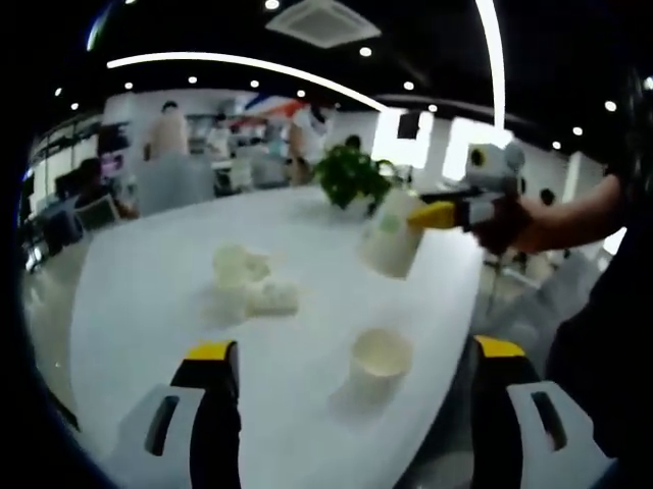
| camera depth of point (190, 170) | 86 centimeters. |
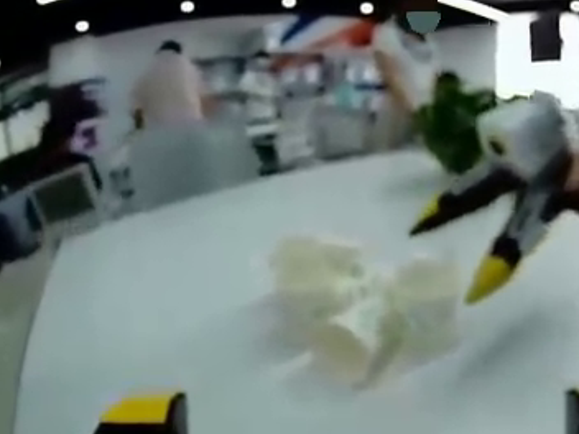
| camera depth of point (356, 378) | 33 centimeters. |
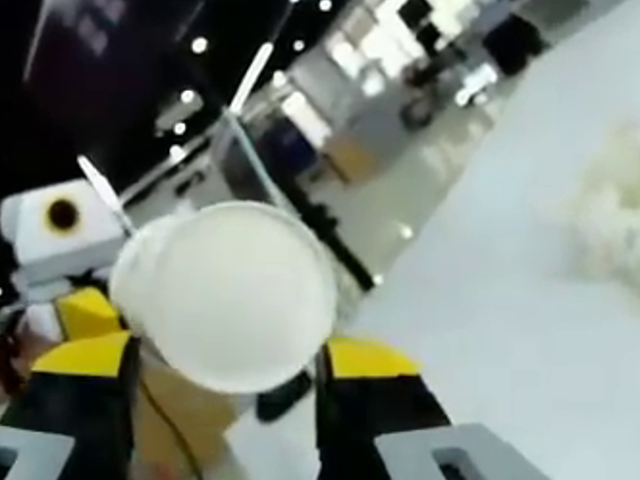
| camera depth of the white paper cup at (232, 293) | 10 centimeters. |
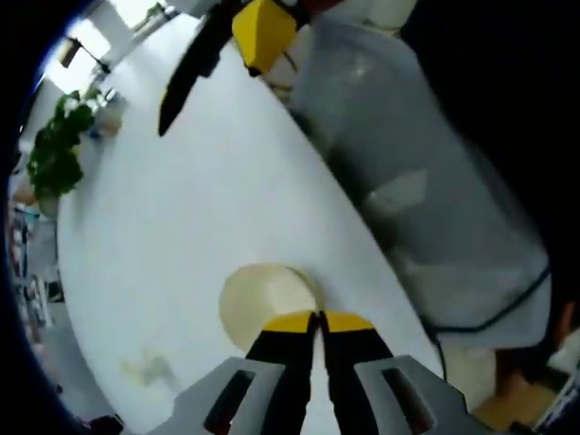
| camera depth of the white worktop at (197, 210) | 28 centimeters. |
